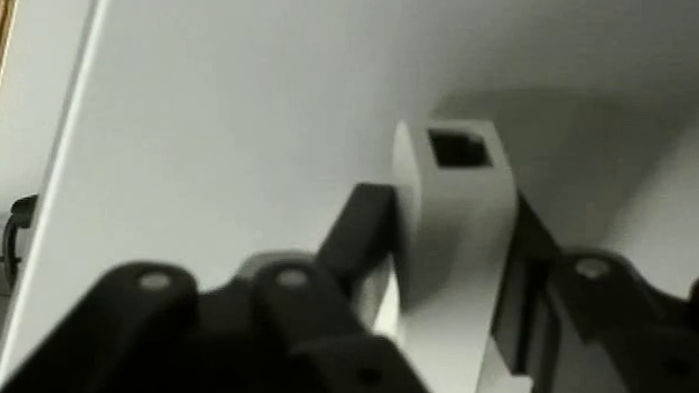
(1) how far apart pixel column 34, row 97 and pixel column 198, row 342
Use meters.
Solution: 0.422
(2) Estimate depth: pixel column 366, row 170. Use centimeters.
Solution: 17.1
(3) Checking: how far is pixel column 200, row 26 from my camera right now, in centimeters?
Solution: 14.6
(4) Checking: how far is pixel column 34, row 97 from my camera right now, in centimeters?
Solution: 49.8
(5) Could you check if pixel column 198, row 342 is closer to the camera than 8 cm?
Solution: no
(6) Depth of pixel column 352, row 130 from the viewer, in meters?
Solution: 0.165
